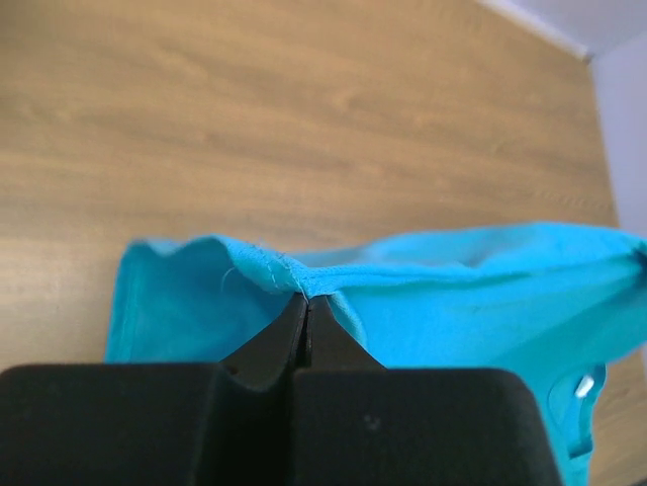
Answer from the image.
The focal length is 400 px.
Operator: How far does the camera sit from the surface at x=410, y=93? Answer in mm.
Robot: approx. 466mm
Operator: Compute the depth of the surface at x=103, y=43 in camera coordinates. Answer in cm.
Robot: approx. 30.2cm
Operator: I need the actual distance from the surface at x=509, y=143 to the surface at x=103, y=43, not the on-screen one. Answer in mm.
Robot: approx. 493mm
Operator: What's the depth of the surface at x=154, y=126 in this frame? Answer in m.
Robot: approx. 0.310m
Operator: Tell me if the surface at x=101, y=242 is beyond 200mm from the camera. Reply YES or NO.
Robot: YES
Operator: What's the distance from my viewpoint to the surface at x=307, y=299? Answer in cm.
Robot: approx. 13.3cm
